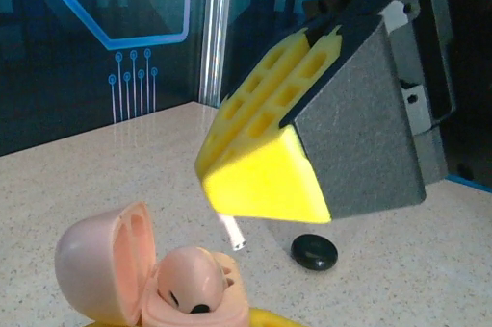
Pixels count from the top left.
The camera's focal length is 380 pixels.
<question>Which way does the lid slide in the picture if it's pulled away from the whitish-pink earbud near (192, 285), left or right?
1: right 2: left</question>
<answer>2</answer>
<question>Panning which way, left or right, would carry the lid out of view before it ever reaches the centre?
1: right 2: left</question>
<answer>1</answer>
